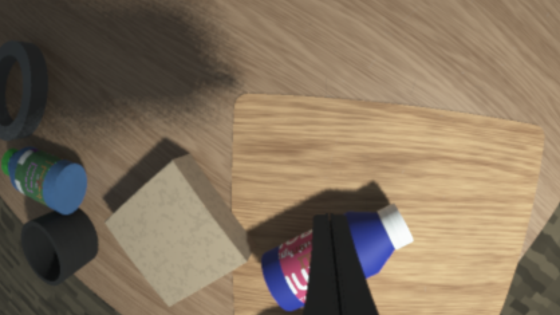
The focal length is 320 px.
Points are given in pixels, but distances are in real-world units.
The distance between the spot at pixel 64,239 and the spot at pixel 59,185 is 2 inches.
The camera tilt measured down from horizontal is 77°.
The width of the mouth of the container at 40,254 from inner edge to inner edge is 2 inches.
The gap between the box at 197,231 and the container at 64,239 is 2 inches.
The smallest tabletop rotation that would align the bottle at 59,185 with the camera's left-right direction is 13°.
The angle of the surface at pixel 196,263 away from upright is 90°.
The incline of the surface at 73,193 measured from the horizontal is 90°.
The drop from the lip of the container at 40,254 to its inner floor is 2 inches.
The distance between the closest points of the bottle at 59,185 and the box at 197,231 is 2 inches.
